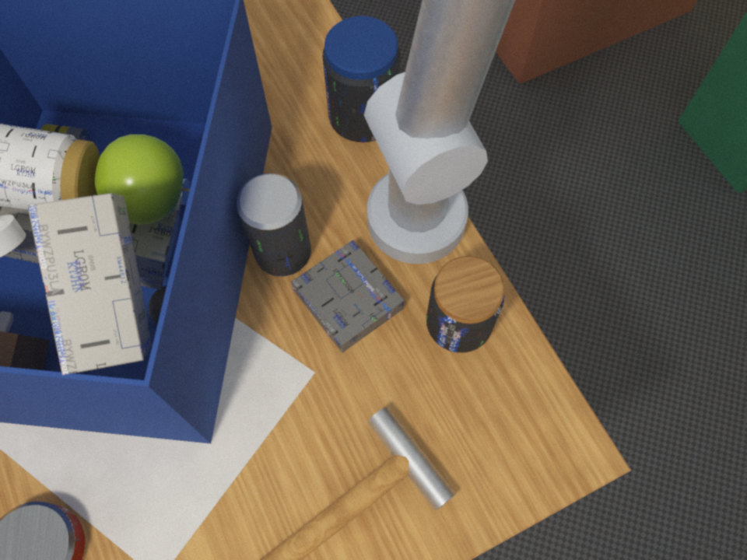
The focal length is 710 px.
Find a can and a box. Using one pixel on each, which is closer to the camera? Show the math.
Can: at (275, 223), depth ≈ 70.4 cm
Box: at (348, 295), depth ≈ 77.5 cm
Depths: 70.4 < 77.5
Answer: can
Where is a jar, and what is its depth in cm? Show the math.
Location: (357, 71)
Opposite edges: (361, 16), (361, 141)
Apparent span = 141 − 16 = 125 px
Actual span ≈ 14.7 cm
Distance = focal length × actual span / apparent span = 710 × 14.7 / 125 = 83.5 cm
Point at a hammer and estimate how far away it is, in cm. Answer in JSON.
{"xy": [370, 489], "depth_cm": 69.2}
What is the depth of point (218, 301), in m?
0.713
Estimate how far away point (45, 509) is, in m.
0.677
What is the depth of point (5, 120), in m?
0.828
